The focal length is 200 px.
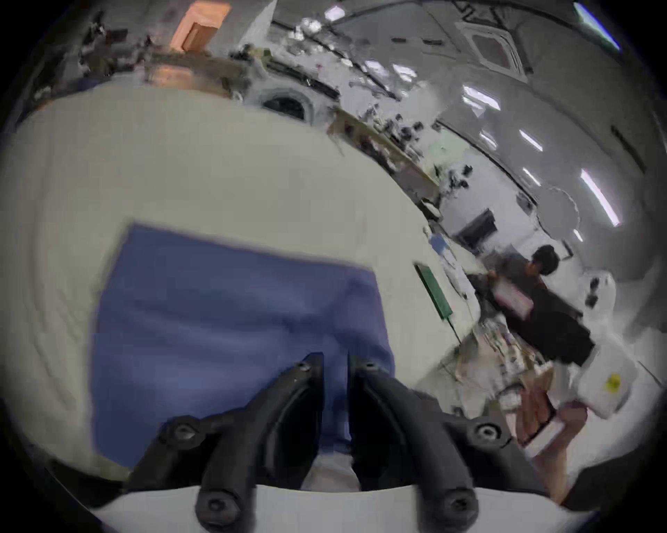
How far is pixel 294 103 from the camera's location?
40.11 inches

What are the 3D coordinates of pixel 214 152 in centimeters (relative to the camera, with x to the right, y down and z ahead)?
(-20.5, -19.8, 26.3)

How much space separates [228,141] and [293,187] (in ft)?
0.590

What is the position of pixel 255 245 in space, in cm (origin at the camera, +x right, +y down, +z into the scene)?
(-8.7, -2.4, 20.7)

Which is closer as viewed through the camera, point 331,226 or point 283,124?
point 331,226

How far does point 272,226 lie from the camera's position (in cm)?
24.3

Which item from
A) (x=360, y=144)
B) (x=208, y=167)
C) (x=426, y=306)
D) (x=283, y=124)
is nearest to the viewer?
(x=208, y=167)

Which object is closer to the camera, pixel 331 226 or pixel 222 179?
pixel 222 179

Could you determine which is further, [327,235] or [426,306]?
[426,306]

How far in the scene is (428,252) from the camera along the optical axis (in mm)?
596

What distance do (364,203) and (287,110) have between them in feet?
3.739

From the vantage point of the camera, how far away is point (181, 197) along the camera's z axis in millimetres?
177

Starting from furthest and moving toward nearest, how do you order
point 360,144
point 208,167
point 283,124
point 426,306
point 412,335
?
point 360,144
point 283,124
point 426,306
point 412,335
point 208,167

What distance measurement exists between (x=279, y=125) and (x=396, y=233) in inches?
21.29

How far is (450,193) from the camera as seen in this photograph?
11.626 feet

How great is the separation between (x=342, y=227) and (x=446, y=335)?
31.6 cm

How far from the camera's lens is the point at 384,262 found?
365 millimetres

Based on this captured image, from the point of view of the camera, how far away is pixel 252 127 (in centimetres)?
42.3

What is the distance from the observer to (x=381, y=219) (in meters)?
0.490

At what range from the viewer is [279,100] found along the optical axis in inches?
38.20

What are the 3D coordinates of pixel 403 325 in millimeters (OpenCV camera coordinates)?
(111, 92, 294)

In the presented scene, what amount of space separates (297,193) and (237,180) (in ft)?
0.353

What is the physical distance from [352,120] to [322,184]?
3.963ft
